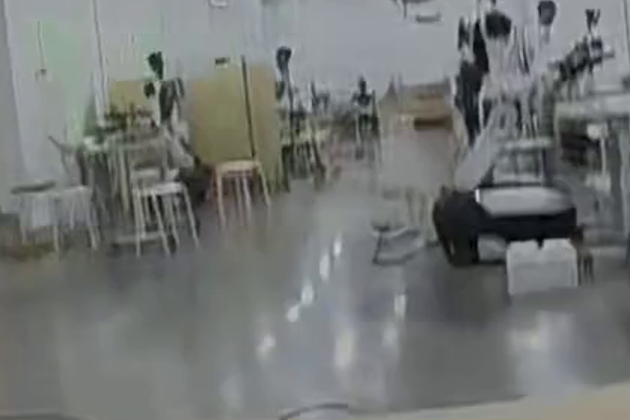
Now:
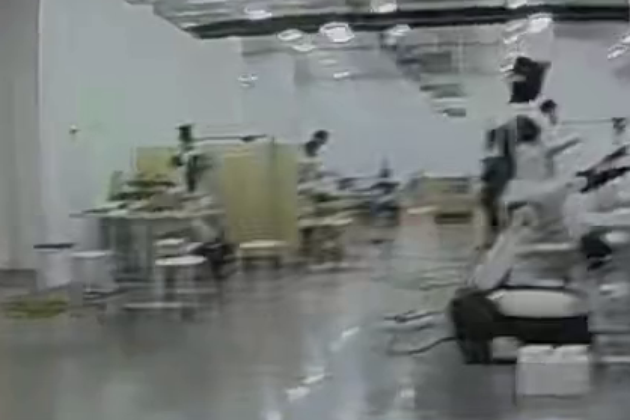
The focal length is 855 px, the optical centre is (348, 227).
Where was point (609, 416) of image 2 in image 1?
[601, 309]
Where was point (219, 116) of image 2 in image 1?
[189, 41]
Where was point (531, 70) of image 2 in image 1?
out of view
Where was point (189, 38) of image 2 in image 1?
out of view
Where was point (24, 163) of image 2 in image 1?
out of view
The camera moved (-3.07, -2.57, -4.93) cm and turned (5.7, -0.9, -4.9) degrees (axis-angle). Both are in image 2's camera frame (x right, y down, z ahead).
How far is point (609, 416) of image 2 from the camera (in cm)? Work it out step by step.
Same point in image 1: (601, 309)
Lens distortion: too large to triangulate
Depth: about 320.0 cm
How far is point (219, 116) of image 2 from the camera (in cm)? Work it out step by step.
Same point in image 1: (189, 41)
Lens distortion: small
Corrected for the turn = (189, 41) rotated by (-5.7, 0.9, 4.9) degrees = (218, 117)
Parallax in x = 218 - 219 = -1 px, too small to triangulate
Depth: about 791.3 cm
